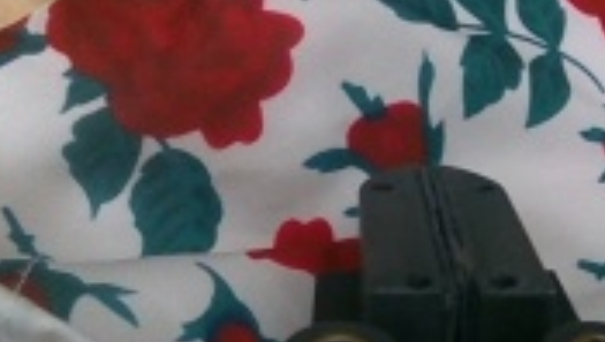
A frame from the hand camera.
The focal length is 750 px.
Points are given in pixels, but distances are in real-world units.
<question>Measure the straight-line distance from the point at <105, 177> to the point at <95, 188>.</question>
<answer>0.2cm</answer>
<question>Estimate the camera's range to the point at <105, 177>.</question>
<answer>10.9cm</answer>
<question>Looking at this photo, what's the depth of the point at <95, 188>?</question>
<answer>10.9cm</answer>
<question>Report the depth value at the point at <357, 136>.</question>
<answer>11.0cm</answer>
